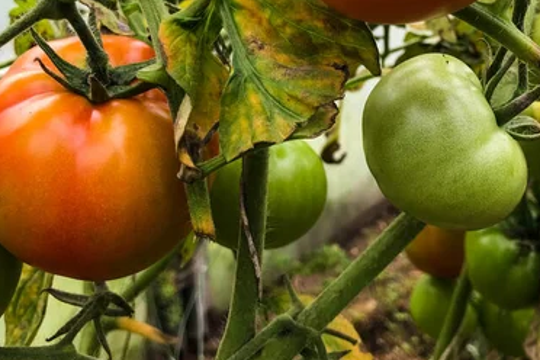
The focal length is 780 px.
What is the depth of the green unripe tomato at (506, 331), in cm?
92.5
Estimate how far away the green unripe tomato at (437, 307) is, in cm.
100.4
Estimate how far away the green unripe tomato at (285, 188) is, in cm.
58.9
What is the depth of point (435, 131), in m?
0.39
